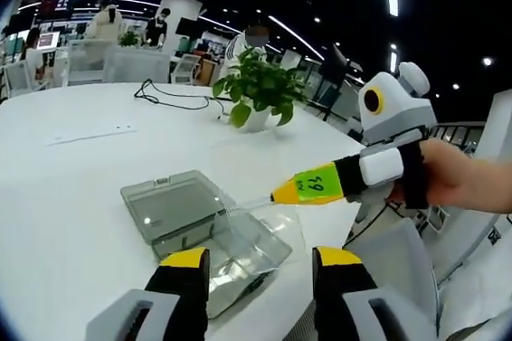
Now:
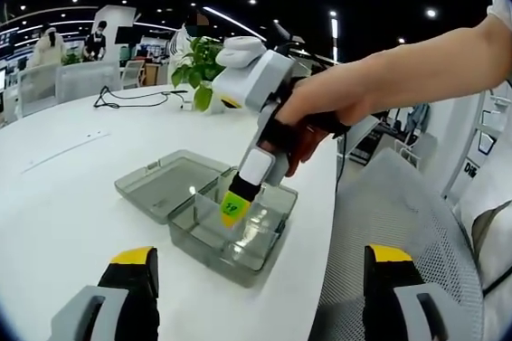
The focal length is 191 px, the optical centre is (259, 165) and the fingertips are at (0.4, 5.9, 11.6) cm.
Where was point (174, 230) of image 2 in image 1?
[155, 254]
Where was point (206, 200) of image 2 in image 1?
[199, 232]
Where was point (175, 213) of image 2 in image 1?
[165, 237]
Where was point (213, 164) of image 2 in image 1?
[220, 195]
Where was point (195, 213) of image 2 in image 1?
[184, 242]
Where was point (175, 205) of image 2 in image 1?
[170, 230]
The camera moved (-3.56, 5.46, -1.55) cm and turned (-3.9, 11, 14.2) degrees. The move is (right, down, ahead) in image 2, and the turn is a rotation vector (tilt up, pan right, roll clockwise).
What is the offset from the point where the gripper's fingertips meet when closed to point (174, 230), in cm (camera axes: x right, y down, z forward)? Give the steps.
Match in image 1: (155, 254)
Lens distortion: too large to triangulate
Depth by eye ≈ 18.2 cm
Right of the camera ≈ -9.1 cm
Down from the camera ≈ 7.0 cm
Offset = (right, down, depth) - fingertips = (-9.1, 7.0, 18.2) - (0.4, 5.9, 11.6) = (-9.5, 1.1, 6.6) cm
Is that point where the fingertips would close? no
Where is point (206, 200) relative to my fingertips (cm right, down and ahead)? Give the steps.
Match in image 1: (199, 232)
Lens distortion: too large to triangulate
Depth by eye ≈ 22.0 cm
Right of the camera ≈ -6.3 cm
Down from the camera ≈ 4.2 cm
Offset = (right, down, depth) - fingertips = (-6.3, 4.2, 22.0) - (0.4, 5.9, 11.6) = (-6.7, -1.7, 10.4) cm
Is that point where the fingertips would close? no
